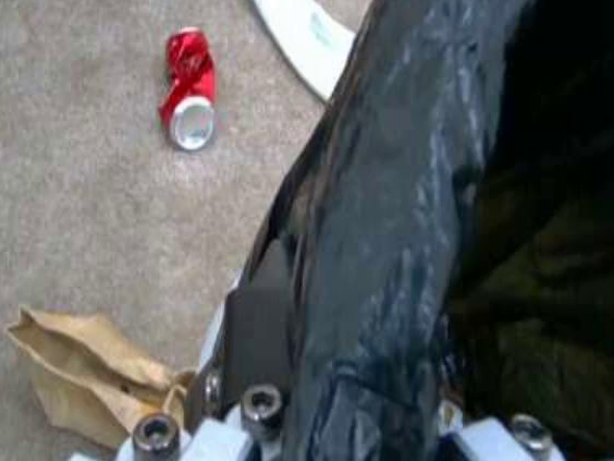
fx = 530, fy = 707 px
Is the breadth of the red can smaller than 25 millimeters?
No
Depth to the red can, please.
617 millimeters
